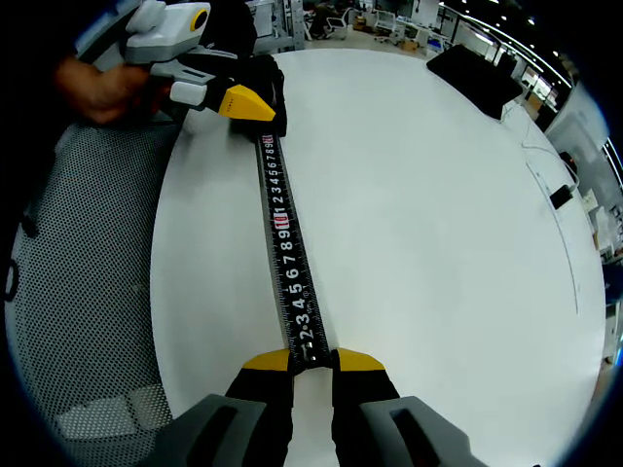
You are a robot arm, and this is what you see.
Side to side, the width of the tape measure is about 0.9 in.
